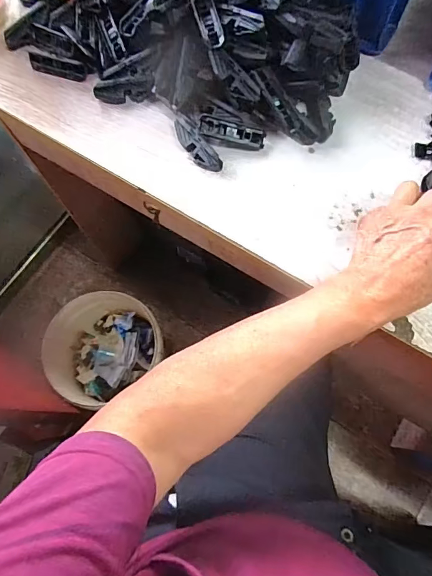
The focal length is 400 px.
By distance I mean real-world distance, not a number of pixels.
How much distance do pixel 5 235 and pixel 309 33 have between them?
4.722 feet

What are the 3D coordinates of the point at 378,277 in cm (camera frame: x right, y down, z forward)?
(13.7, -0.9, 33.6)

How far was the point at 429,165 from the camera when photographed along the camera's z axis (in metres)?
0.43

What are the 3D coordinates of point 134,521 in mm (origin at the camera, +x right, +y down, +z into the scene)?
(-52, 149, 255)

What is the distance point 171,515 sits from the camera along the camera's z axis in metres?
0.44

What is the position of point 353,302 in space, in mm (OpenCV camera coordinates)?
(114, 12, 334)

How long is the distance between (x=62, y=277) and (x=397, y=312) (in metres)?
1.12

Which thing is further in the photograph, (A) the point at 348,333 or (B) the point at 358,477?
(B) the point at 358,477

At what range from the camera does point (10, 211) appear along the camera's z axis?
1.48m

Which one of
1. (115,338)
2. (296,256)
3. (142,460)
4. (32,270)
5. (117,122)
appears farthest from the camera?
(32,270)

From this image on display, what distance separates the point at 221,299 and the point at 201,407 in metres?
0.84

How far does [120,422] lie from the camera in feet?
0.97

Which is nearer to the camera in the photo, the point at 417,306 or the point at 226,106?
the point at 417,306

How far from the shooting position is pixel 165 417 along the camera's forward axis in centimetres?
30.2

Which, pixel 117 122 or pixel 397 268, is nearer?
pixel 397 268

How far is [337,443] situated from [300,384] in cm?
66.7

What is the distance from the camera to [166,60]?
1.420 ft

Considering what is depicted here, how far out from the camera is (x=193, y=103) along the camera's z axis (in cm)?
43.0

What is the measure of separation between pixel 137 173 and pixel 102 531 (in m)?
0.33

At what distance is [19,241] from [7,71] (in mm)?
1216

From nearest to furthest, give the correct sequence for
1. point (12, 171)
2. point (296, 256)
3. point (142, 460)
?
point (142, 460), point (296, 256), point (12, 171)

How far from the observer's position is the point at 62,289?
1.27m

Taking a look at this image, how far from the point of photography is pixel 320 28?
1.277 ft
